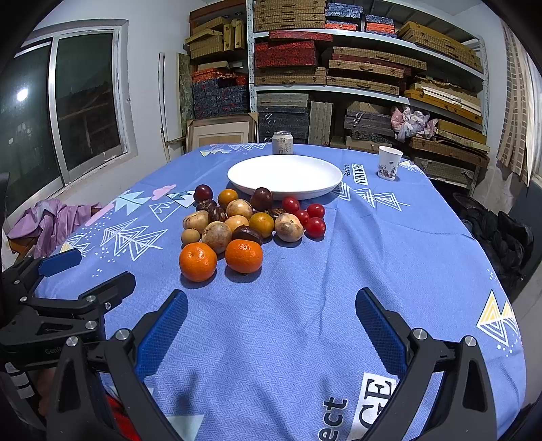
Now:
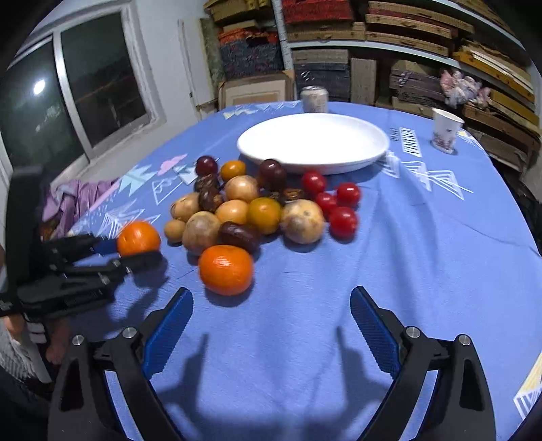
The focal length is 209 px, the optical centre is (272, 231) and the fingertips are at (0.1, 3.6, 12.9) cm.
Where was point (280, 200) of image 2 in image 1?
[271, 215]
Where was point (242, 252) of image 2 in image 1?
[255, 243]
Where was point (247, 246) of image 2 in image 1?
[257, 240]
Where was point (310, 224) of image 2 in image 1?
[296, 227]
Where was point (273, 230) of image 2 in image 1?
[269, 234]
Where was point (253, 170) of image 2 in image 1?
[244, 196]
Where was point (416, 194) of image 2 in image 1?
[364, 210]
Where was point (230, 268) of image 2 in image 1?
[251, 251]
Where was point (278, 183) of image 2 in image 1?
[268, 204]
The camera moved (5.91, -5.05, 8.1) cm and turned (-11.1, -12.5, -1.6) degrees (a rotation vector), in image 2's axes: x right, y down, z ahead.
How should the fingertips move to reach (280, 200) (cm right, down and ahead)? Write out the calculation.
In image 1: (271, 215)
Lens distortion: small
Corrected for the turn = (271, 215) rotated by (11.1, 12.5, 1.6) degrees = (319, 173)
Parallax in x = 319 − 280 = 39 px
Pixels from centre = 319 − 272 = 47 px
Depth = (focal length × move right − pixels from centre × move ahead) / parallax = (209 × 5.91 − 47 × 8.1) / 39 = (1235.19 − 380.7) / 39 = 854.49 / 39 = 21.9 cm
Right of the camera = (x − centre x) × depth / focal length = (280 − 272) × 21.9 / 209 = 0.8 cm
Down from the camera = (y − centre y) × depth / focal length = (200 − 231) × 21.9 / 209 = -3.2 cm
From the fingertips = (right, down, depth) − fingertips = (0.8, -3.2, 21.9) − (0.1, 3.6, 12.9) = (0.7, -6.8, 9.0) cm
If I closed now, would that point be between the fingertips? no
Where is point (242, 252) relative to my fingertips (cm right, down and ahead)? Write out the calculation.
In image 1: (255, 243)
Lens distortion: small
Corrected for the turn = (255, 243) rotated by (11.1, 12.5, 1.6) degrees = (301, 202)
Parallax in x = 301 − 242 = 59 px
Pixels from centre = 301 − 272 = 29 px
Depth = (focal length × move right − pixels from centre × move ahead) / parallax = (209 × 5.91 − 29 × 8.1) / 59 = (1235.19 − 234.9) / 59 = 1000.29 / 59 = 17.0 cm
Right of the camera = (x − centre x) × depth / focal length = (242 − 272) × 17.0 / 209 = -2.4 cm
Down from the camera = (y − centre y) × depth / focal length = (252 − 231) × 17.0 / 209 = 1.7 cm
From the fingertips = (right, down, depth) − fingertips = (-2.4, 1.7, 17.0) − (0.1, 3.6, 12.9) = (-2.5, -1.9, 4.1) cm
If I closed now, would that point be between the fingertips? no
